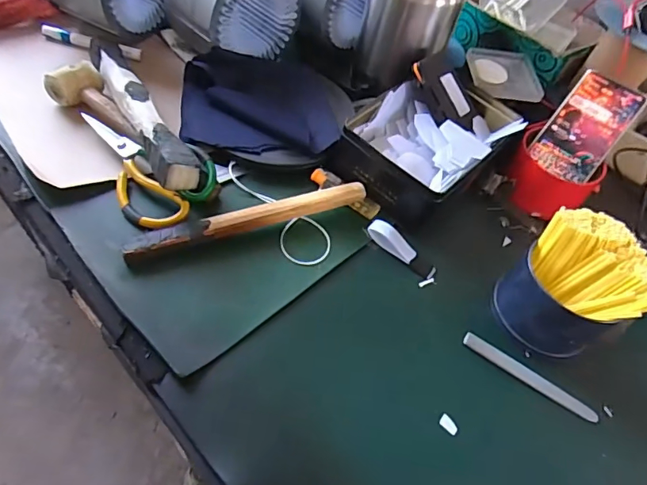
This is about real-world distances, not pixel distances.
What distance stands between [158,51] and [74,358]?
2.606 ft

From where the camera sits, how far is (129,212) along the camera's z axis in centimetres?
48.1

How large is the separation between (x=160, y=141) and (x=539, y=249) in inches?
15.08

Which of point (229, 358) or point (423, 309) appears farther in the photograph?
point (423, 309)

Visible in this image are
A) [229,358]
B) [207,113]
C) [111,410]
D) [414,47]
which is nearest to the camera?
[229,358]

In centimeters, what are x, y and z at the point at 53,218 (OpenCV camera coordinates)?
(-26.8, -2.4, 45.4)

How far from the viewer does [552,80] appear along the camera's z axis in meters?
0.758

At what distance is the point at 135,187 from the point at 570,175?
519mm

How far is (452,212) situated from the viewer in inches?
22.79

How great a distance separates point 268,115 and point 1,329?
3.139ft

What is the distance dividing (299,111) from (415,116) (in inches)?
5.75

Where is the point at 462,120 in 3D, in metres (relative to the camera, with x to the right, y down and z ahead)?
(0.174, -0.153, 0.594)

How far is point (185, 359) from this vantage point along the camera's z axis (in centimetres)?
39.2

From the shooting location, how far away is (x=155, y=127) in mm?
477

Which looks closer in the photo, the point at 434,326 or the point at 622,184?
the point at 434,326

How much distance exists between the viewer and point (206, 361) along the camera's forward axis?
39.7 centimetres

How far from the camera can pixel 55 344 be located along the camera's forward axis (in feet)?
3.751

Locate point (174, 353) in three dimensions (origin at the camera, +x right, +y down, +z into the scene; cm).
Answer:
(-12.7, 9.5, 39.2)

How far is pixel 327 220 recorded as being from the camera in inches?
20.51

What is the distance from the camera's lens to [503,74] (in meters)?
0.708

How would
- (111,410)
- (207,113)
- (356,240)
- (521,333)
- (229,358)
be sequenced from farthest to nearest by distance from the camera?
(111,410)
(207,113)
(356,240)
(521,333)
(229,358)

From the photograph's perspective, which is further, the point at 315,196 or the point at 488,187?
the point at 488,187

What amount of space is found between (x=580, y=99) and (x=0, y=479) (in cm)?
122.9
